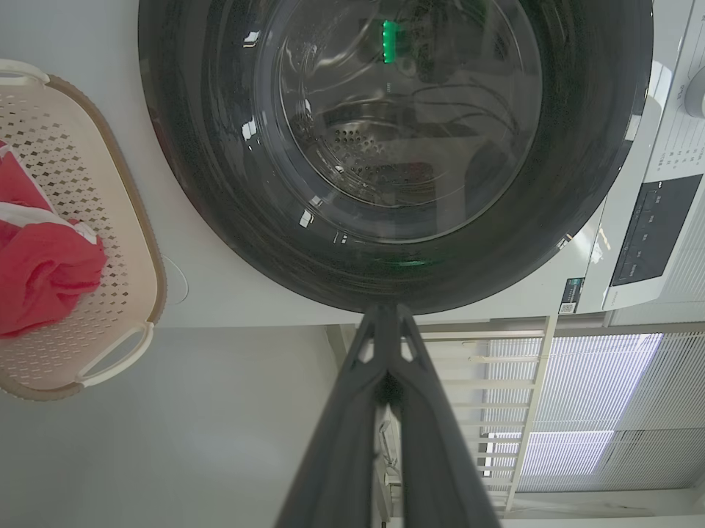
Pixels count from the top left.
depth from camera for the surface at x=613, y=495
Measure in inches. 83.8
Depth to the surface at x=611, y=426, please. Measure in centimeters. 186.7
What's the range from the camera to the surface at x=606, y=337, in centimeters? 157.9
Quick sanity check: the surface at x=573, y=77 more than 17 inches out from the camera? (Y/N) N
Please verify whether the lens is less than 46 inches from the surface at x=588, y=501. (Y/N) N
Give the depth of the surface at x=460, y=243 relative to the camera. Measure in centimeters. 42.6
